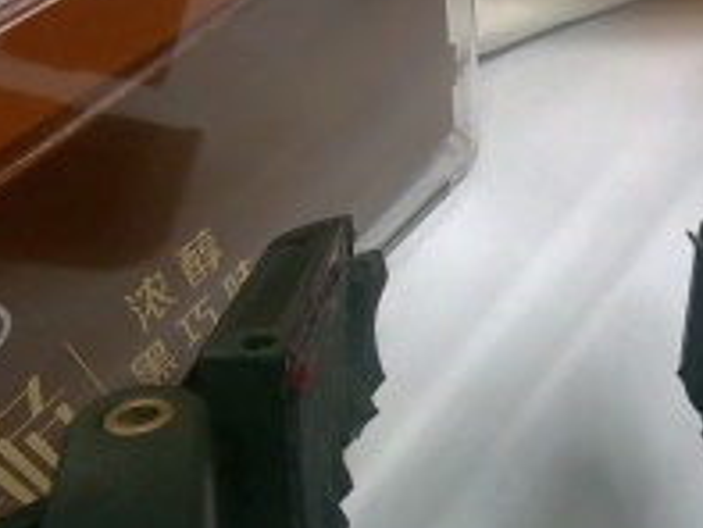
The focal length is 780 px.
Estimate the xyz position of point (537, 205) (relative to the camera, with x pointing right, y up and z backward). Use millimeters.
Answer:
(37, 12, -152)

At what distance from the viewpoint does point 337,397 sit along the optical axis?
0.083m

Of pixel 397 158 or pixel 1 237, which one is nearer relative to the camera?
pixel 1 237

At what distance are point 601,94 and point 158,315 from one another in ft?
0.359

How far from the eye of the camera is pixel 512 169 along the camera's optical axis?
0.521 feet

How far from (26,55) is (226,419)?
0.052 metres

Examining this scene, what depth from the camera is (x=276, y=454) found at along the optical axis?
0.225 ft

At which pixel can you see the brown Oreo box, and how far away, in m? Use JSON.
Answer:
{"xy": [55, 165], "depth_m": 0.090}

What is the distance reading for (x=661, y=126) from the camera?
160 mm

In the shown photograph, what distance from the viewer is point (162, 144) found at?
0.330 ft

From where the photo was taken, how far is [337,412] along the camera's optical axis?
0.083 metres

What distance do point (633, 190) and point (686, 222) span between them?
1.3 centimetres

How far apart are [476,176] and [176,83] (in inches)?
3.04

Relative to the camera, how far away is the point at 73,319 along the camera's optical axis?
0.102 meters

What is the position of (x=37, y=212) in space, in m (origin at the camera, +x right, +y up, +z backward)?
(-0.035, 0.006, -0.092)

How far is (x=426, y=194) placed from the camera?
15.3cm

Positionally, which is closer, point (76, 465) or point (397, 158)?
point (76, 465)

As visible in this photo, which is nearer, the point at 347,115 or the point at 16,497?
the point at 16,497
